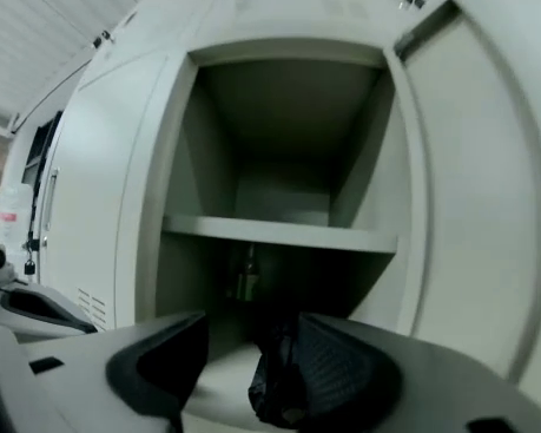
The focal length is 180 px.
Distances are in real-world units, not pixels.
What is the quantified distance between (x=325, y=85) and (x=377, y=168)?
14.5cm

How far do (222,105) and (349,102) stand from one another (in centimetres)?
22.5

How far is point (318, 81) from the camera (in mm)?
228

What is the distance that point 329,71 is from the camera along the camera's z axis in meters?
0.21

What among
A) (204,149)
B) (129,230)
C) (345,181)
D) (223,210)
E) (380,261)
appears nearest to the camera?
(129,230)

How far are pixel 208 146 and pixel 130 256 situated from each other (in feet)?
0.79

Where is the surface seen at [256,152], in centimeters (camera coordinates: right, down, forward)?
(-3.8, -17.8, 48.2)

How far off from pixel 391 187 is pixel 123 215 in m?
0.30

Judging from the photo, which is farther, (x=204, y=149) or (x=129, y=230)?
(x=204, y=149)

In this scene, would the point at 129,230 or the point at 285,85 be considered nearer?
the point at 129,230

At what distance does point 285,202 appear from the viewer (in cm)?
52.1

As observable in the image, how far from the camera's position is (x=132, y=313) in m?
0.13

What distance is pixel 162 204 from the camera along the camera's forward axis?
6.63 inches

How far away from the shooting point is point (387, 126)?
0.20m

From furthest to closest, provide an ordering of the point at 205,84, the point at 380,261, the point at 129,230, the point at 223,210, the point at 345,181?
the point at 223,210, the point at 345,181, the point at 205,84, the point at 380,261, the point at 129,230

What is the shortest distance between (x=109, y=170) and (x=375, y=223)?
34.4 cm

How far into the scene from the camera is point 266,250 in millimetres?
499

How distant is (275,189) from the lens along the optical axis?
52.7cm

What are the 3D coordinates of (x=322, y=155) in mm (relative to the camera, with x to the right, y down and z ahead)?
(141, -166, 466)

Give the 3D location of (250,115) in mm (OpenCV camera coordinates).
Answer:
(-37, -200, 325)

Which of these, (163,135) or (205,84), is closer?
(163,135)

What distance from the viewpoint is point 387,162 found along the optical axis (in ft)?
0.68

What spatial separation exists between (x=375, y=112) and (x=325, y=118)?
0.10m
